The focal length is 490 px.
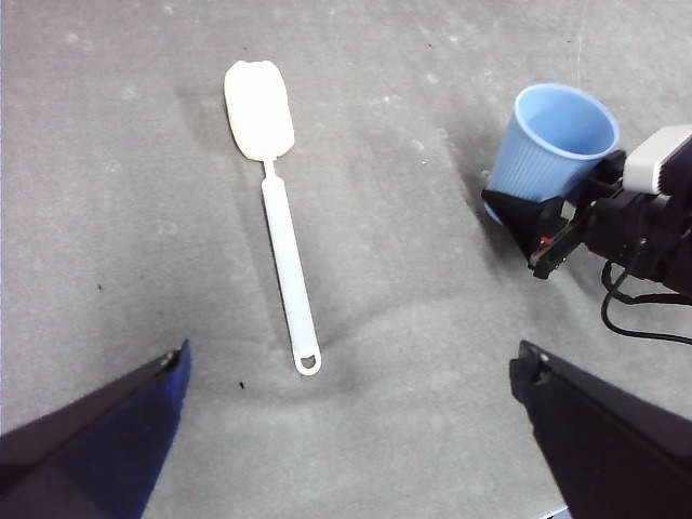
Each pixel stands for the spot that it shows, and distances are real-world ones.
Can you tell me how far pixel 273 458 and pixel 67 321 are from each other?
168 millimetres

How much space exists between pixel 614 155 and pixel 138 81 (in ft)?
1.357

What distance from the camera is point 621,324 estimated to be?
1.515ft

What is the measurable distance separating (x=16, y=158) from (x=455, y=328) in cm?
37.7

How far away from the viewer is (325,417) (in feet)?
1.144

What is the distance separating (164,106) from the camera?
0.450 m

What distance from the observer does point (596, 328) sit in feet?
1.486

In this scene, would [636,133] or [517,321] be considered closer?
[517,321]

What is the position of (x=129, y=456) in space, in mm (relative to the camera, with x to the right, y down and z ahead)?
(-46, 40, 101)

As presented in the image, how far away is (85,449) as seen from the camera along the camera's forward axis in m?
0.088

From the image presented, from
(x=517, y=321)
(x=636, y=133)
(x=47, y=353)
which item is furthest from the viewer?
(x=636, y=133)

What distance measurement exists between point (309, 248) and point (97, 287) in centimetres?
16.1

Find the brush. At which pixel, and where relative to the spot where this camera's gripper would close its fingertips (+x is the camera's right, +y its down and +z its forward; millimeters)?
[283, 254], offset (-55, -31, 250)

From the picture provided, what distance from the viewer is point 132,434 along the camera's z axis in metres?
0.102

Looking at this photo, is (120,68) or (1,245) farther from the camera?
(120,68)

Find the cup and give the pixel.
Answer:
(553, 140)

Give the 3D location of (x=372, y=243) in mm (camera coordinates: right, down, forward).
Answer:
(16, -15, 434)

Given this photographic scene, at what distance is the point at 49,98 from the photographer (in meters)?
0.421

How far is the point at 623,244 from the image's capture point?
343mm
